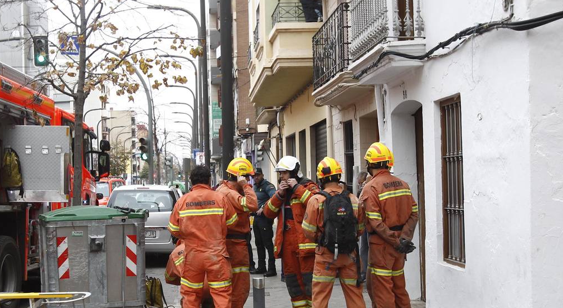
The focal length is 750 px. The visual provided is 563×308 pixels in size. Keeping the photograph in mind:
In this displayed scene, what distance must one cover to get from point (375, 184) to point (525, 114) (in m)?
1.66

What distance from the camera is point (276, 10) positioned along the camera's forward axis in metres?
15.3

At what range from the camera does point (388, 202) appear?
23.4 feet

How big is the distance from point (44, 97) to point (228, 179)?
396 centimetres

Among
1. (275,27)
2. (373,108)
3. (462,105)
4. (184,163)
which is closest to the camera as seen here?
(462,105)

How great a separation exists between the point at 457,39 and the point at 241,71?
22407mm

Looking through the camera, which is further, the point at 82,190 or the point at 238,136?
the point at 238,136

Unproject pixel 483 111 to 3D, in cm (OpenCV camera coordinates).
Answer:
(180, -37, 682)

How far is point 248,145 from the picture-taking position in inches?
1246

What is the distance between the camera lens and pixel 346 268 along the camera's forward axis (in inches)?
271

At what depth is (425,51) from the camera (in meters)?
8.48

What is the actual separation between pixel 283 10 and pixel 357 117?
485cm

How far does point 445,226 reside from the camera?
8110 millimetres

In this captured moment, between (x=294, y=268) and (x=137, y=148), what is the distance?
2245cm

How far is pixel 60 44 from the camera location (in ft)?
35.3

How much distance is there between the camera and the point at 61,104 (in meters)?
68.0

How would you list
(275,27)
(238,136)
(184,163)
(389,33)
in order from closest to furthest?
(389,33) → (275,27) → (184,163) → (238,136)

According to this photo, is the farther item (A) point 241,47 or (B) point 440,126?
(A) point 241,47

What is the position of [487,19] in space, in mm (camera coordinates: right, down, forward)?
(1814, -1182, 6756)

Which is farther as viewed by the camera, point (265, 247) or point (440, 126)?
point (265, 247)

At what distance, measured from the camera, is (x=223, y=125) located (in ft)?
30.7

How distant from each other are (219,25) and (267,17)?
678 cm

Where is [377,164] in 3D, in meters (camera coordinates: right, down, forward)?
(0.92, 0.11, 7.33)
